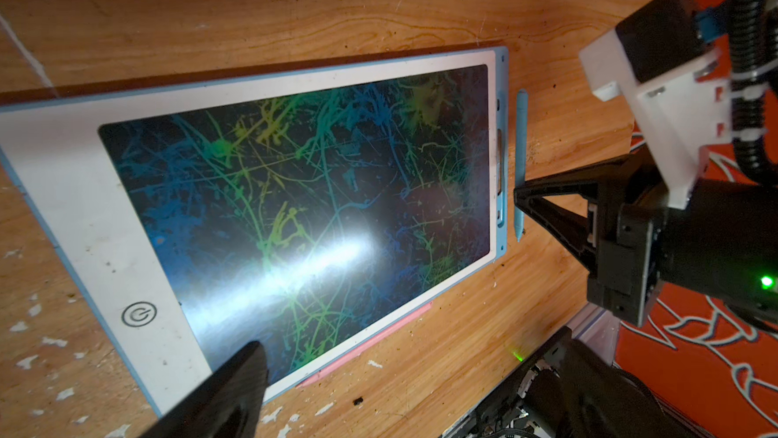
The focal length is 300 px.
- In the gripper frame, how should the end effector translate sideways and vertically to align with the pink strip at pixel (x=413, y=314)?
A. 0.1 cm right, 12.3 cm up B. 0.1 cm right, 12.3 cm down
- B
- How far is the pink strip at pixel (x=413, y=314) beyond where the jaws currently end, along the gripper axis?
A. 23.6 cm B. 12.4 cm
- B
